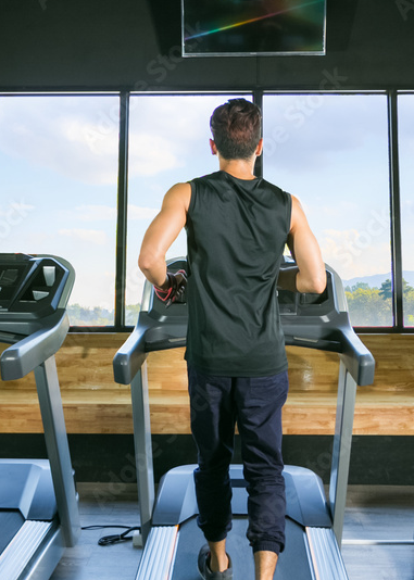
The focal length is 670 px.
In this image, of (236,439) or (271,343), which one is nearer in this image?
(271,343)

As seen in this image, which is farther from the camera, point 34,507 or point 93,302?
point 93,302

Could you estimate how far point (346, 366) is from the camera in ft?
9.42

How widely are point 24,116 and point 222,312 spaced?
363cm

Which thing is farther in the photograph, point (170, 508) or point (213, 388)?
point (170, 508)

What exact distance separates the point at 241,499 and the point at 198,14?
10.7 ft

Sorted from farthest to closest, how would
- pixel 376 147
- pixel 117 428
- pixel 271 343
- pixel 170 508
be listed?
pixel 376 147, pixel 117 428, pixel 170 508, pixel 271 343

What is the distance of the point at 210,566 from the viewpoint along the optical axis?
7.73ft

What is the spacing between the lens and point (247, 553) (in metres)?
2.73

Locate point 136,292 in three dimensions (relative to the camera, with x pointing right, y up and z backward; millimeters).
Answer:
(-519, -23, -4973)

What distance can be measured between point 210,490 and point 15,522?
1.33 meters

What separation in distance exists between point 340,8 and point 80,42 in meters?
1.91

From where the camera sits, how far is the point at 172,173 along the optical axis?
5.06 m

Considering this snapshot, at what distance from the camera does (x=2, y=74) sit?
5060mm

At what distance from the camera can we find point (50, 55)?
5.04 m

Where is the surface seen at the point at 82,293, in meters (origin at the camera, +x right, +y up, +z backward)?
(-0.93, -0.03, -5.03)

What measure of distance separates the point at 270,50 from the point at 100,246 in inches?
72.6

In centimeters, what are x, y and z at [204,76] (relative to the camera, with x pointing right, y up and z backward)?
(-1, 155, -494)

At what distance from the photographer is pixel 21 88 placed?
16.6 feet

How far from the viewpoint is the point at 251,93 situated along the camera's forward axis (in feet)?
16.2

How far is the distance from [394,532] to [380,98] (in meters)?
3.05

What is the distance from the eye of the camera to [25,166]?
16.8ft

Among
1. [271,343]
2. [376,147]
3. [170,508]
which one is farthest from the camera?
[376,147]
